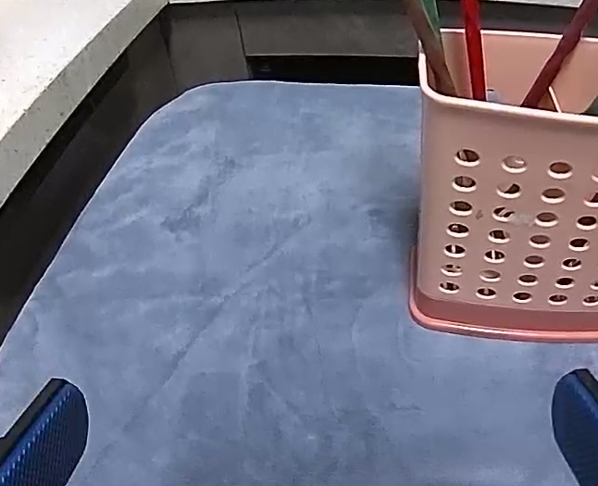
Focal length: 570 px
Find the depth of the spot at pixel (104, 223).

382mm

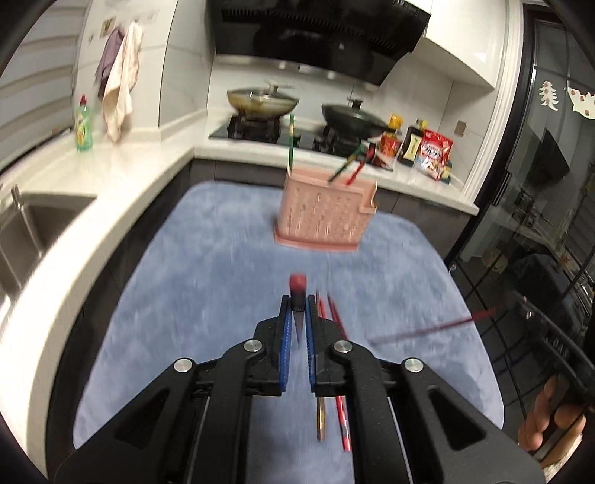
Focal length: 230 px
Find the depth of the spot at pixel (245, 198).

557mm

